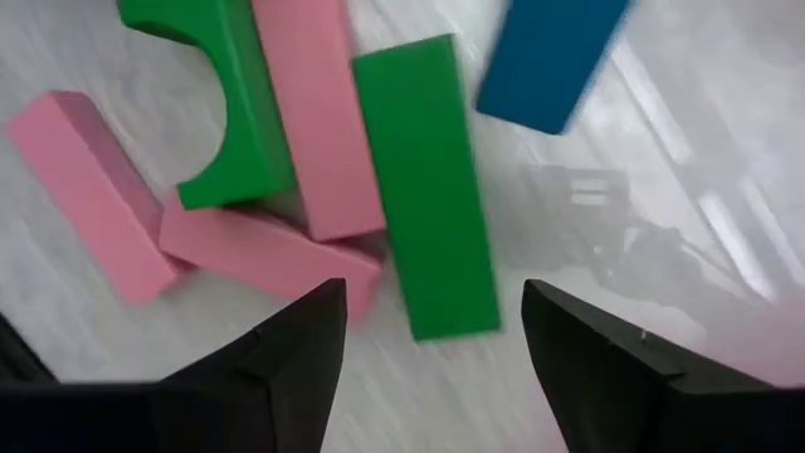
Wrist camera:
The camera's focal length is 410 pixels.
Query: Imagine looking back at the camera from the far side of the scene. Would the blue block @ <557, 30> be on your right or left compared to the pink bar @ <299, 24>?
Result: Left.
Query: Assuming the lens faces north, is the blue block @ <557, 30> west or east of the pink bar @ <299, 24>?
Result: East.
